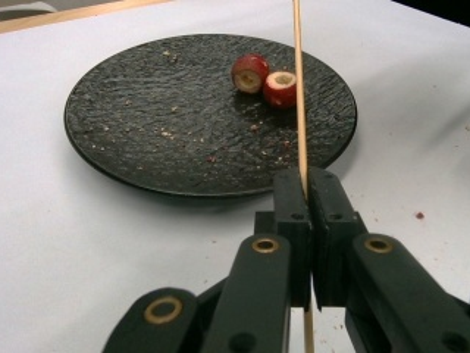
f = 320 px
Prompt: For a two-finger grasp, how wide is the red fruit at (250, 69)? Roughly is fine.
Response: Somewhere near 28 mm.

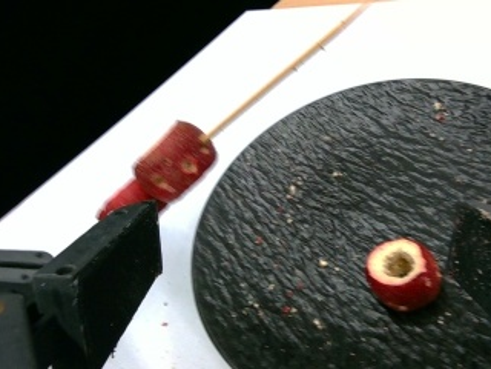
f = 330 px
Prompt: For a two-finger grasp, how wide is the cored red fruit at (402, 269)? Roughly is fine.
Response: Somewhere near 28 mm.

